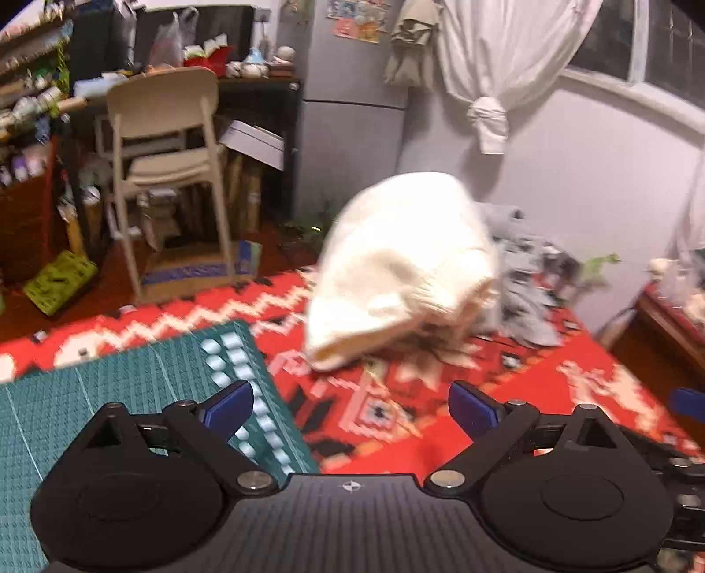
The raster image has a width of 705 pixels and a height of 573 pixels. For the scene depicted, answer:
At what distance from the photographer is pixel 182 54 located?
2.973ft

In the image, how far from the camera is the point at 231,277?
3.798 feet

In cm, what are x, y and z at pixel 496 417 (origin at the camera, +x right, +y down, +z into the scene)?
(5.0, 3.8, 10.2)

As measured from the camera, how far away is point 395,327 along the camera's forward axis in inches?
9.20

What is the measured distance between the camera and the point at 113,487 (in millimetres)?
46

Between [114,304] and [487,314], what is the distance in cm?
121.8

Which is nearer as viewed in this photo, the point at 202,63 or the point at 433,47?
the point at 202,63

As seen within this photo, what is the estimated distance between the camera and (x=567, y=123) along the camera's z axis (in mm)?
795

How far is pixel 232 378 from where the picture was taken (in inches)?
9.10

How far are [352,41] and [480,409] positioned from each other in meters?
1.452

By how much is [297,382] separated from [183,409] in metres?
0.151

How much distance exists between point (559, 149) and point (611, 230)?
328mm

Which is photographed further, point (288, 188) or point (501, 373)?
point (288, 188)

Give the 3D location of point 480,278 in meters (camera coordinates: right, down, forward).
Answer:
(0.088, -0.020, 0.215)

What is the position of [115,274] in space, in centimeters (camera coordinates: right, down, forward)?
(-99.5, -13.9, 112.0)

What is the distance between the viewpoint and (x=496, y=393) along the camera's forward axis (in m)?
0.243

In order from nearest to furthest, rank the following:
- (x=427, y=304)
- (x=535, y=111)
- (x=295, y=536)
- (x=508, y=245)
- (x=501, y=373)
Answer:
(x=295, y=536) < (x=427, y=304) < (x=501, y=373) < (x=508, y=245) < (x=535, y=111)

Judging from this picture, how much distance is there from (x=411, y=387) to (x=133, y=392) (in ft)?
0.703

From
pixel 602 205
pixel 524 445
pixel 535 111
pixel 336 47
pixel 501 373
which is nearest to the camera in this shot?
pixel 524 445

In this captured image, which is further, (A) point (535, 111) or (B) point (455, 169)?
(B) point (455, 169)

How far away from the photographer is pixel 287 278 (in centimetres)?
34.4

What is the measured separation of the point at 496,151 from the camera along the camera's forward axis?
3.290 feet

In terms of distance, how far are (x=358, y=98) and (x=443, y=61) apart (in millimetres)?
409
